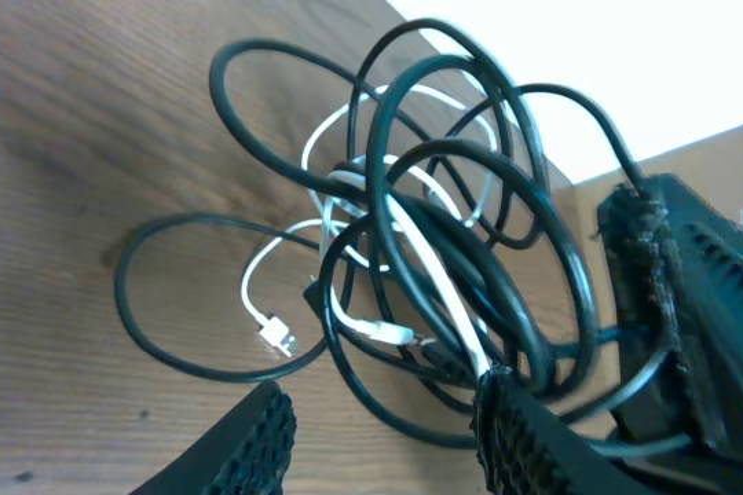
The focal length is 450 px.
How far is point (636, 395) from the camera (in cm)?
14.1
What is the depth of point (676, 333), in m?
0.128
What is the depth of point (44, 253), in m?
0.215
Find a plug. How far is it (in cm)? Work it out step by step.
Location: (277, 336)
Endpoints: (266, 323), (295, 351)
Size in the image = sqrt((295 - 266)^2 + (351 - 323)^2) = 40 px
True size ≈ 2.8 cm
Distance from the camera = focal length * true size / size in the image = 450 * 2.8 / 40 = 31.5 cm
